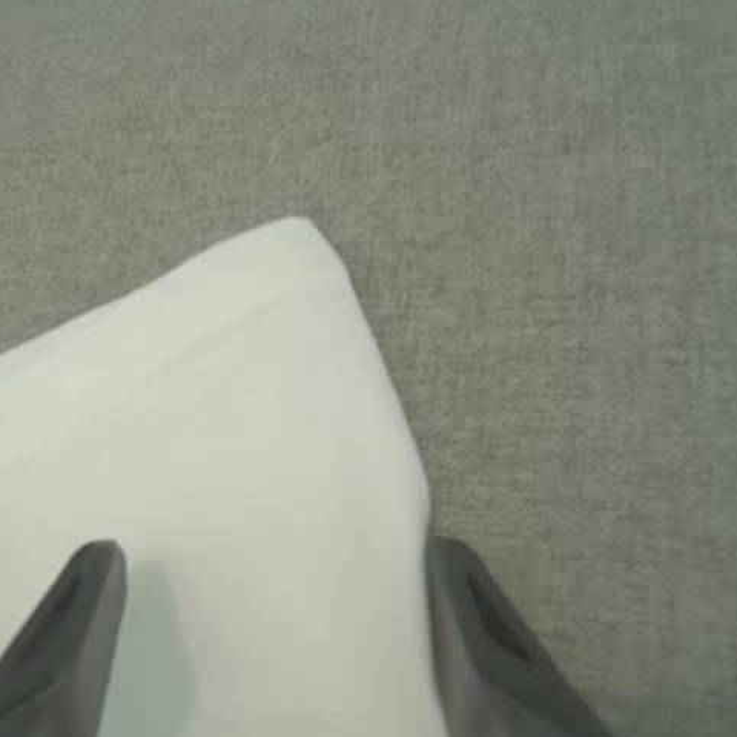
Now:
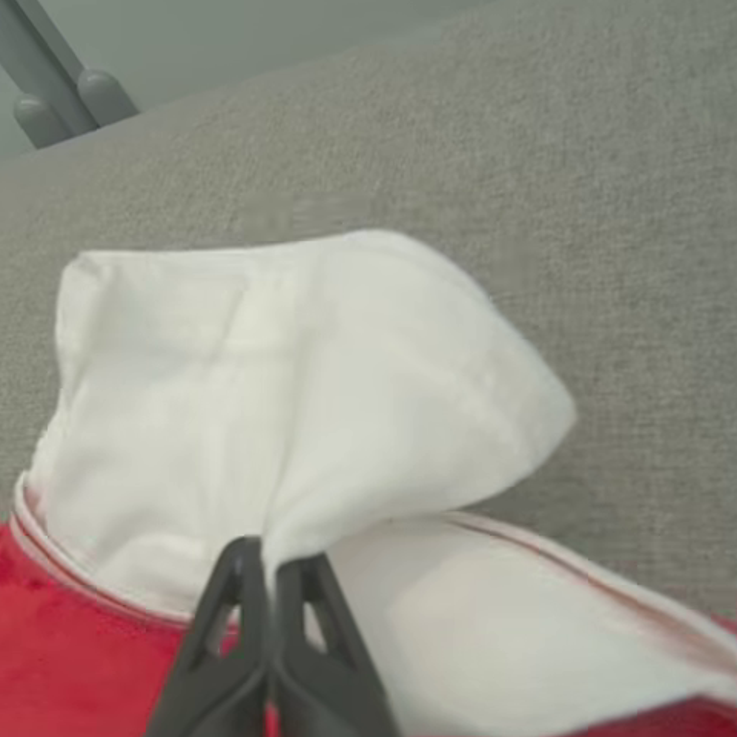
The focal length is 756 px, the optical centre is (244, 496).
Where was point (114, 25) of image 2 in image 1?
out of view
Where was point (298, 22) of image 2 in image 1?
out of view
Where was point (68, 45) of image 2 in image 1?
out of view
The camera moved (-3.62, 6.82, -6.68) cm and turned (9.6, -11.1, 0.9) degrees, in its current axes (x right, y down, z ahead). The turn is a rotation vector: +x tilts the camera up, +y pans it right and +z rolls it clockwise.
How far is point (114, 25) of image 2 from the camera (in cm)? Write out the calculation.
Match in image 1: out of view, so can't triangulate
Estimated depth ≈ 57.1 cm
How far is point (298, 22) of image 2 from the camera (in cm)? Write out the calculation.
Match in image 1: out of view, so can't triangulate
Estimated depth ≈ 53.6 cm
